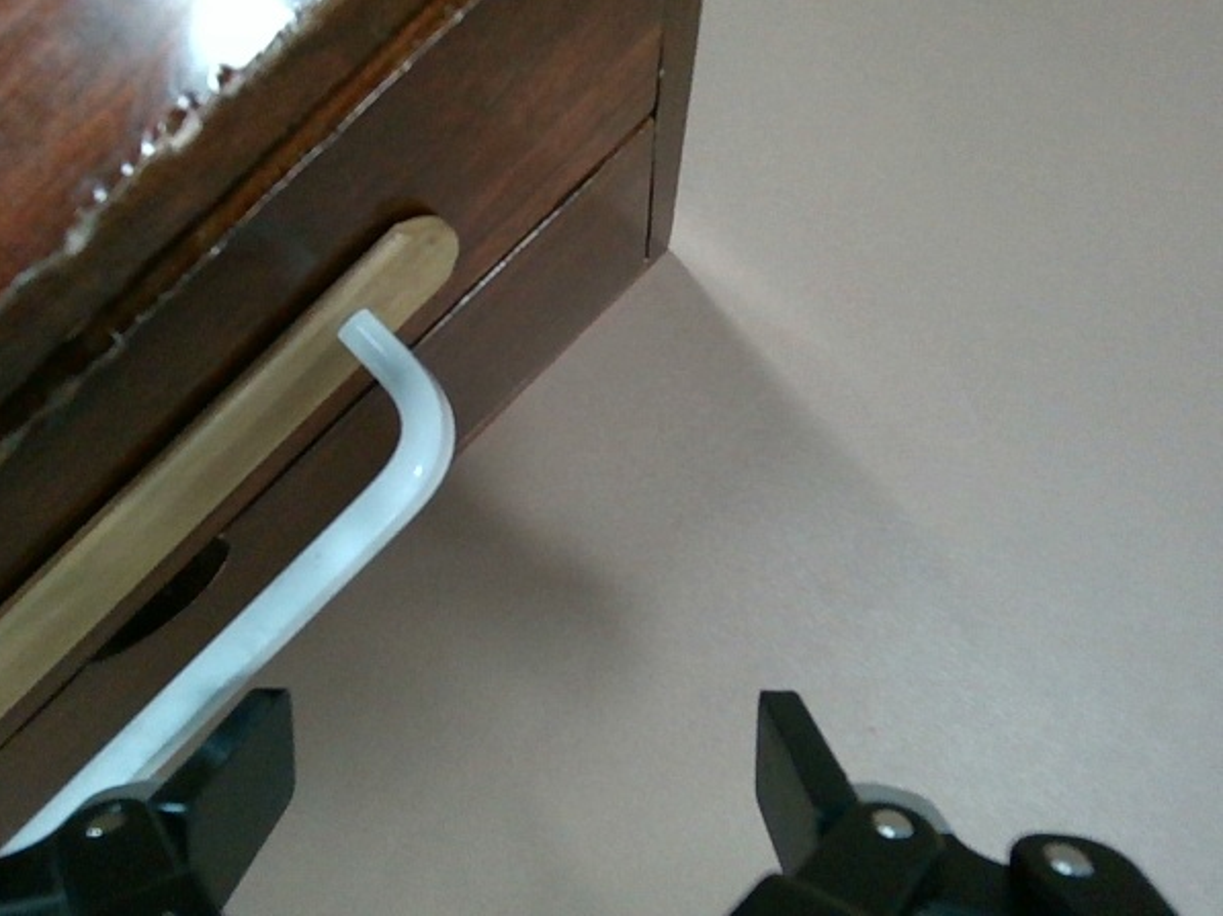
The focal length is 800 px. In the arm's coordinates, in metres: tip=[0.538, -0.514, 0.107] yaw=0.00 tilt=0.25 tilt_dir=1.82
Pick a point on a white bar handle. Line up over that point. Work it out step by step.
White bar handle: at (353, 527)
Going straight down, the gripper lands at: (567, 659)
Error right in the picture: about -0.023 m
Error up in the picture: about 0.042 m
Picture right, in the arm's axes = (cos(yaw), sin(yaw)) = (cos(0.00), sin(0.00)) = (1.000, 0.000)
Picture up, in the arm's axes = (-sin(yaw), cos(yaw)) = (0.000, 1.000)
Move = error right * picture right + error up * picture up = -0.023 * (1.000, 0.000) + 0.042 * (0.000, 1.000) = (-0.023, 0.042) m
Target = tip + move = (0.538, -0.514) + (-0.023, 0.042) = (0.515, -0.472) m
Length of the move = sqrt((-0.023)^2 + 0.042^2) = 0.048 m
Lined up before the move (within 0.02 m)? 0.048 >= 0.02, so no
